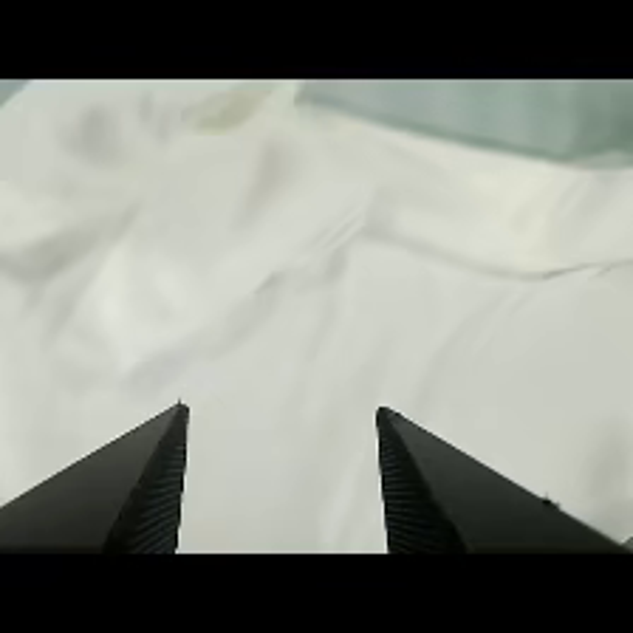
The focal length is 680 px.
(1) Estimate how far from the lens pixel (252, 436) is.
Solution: Somewhere near 0.335 m.
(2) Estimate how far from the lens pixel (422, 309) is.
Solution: Somewhere near 0.408 m.
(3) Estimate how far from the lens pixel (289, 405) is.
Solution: Somewhere near 0.348 m.
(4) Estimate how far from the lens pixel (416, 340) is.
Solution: Somewhere near 0.409 m.
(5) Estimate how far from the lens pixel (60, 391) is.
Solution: Somewhere near 0.267 m.
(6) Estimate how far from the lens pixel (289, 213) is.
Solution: Somewhere near 0.336 m.
